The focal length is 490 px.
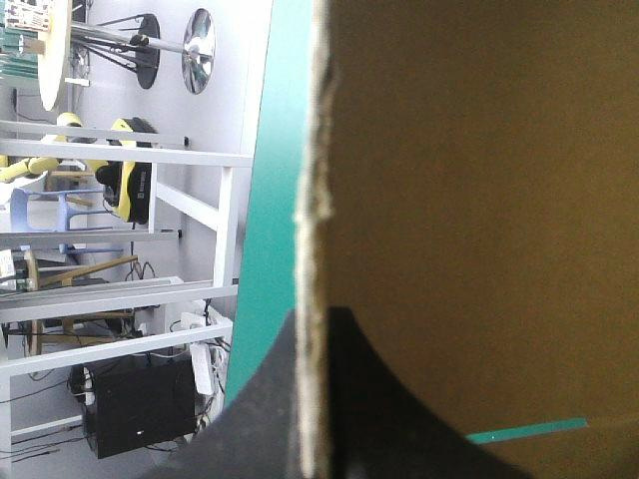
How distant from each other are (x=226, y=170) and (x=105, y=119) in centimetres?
275.4

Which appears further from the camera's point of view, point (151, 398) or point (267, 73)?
point (151, 398)

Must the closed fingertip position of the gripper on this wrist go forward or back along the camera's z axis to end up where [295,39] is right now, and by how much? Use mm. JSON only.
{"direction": "forward", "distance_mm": 338}

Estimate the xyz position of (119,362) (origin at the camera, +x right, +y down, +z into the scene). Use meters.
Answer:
(-0.961, 0.726, 2.441)

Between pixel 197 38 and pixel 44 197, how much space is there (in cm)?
169.8

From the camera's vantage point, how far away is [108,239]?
3.328 meters

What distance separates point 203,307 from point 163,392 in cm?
47.9

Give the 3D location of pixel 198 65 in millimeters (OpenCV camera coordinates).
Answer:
(-665, -851, 2814)

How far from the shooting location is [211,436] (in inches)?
2.69

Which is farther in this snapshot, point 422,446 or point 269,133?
point 269,133

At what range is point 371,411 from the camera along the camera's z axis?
7.4 centimetres

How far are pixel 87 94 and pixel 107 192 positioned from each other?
1949 mm

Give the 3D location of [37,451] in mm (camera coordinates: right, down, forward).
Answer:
(-1522, 1299, 2730)

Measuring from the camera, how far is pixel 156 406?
245.2 cm

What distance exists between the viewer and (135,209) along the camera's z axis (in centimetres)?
330.6

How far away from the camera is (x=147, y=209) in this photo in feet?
10.529

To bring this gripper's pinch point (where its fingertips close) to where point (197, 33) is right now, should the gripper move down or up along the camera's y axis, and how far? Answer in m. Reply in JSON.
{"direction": "up", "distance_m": 1.060}

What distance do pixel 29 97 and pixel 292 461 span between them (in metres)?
5.814

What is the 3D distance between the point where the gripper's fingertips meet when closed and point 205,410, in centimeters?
264.8

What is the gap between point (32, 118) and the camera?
16.376 feet

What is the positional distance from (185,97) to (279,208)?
267.3cm

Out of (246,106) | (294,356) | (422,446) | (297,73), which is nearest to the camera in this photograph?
(422,446)

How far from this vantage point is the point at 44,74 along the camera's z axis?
2.502 meters

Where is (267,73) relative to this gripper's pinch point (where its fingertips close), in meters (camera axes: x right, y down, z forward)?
(-0.052, -0.179, 0.394)

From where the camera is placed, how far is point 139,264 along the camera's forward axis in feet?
11.768

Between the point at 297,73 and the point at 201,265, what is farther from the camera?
the point at 201,265

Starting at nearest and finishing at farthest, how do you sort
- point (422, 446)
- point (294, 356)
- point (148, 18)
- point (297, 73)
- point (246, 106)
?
point (422, 446) < point (294, 356) < point (297, 73) < point (246, 106) < point (148, 18)
